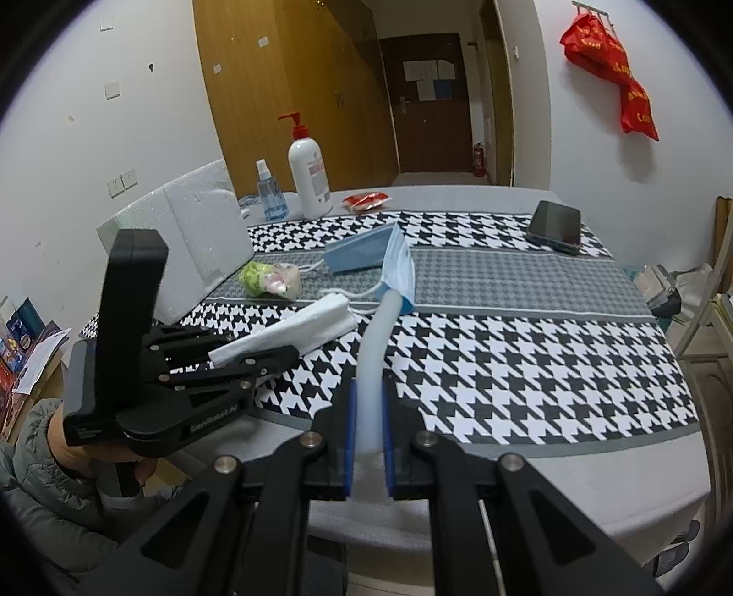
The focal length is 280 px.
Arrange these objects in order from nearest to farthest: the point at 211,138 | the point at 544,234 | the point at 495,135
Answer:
1. the point at 544,234
2. the point at 211,138
3. the point at 495,135

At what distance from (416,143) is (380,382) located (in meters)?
3.972

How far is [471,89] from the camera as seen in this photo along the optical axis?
2.541 metres

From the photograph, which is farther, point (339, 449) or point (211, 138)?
point (211, 138)

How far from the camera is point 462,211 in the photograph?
406 millimetres

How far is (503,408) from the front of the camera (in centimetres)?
16.0

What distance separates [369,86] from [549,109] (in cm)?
220.3

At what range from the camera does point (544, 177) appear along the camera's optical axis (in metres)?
1.070

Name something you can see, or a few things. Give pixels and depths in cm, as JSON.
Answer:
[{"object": "phone", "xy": [555, 225], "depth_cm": 31.5}, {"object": "pale white foam strip", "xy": [377, 349], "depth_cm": 13.7}]

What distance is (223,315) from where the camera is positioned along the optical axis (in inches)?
11.61

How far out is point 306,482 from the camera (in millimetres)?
65

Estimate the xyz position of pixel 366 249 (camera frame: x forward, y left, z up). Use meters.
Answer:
(0.295, 0.000, 0.067)

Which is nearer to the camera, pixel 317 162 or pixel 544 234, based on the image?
pixel 544 234

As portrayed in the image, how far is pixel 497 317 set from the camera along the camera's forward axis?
0.222 meters

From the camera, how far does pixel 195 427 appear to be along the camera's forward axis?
0.380ft

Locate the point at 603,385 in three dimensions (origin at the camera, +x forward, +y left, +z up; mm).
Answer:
(148, -175, -54)

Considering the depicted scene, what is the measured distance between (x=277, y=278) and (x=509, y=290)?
23.3 cm

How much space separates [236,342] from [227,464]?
0.437 feet
